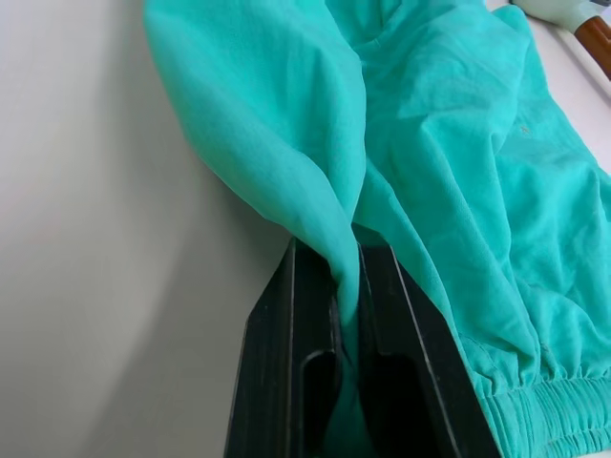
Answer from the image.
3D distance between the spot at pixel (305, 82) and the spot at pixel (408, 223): 4.6 centimetres
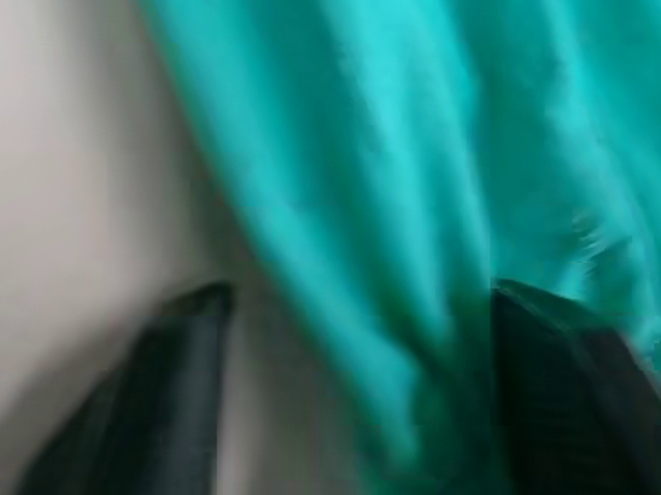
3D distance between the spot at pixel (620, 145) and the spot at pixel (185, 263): 7.8 centimetres
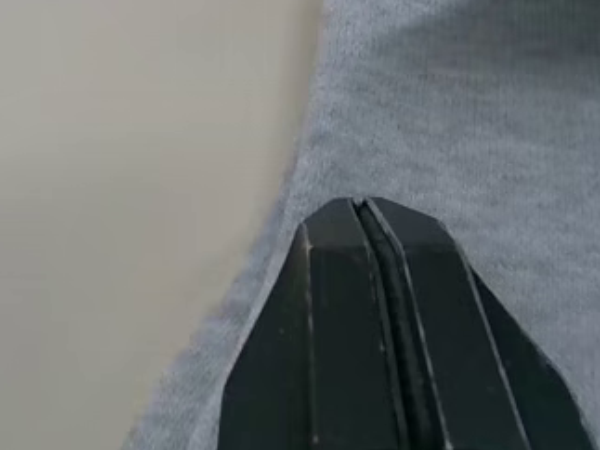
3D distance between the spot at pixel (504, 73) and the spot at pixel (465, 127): 1.5 centimetres
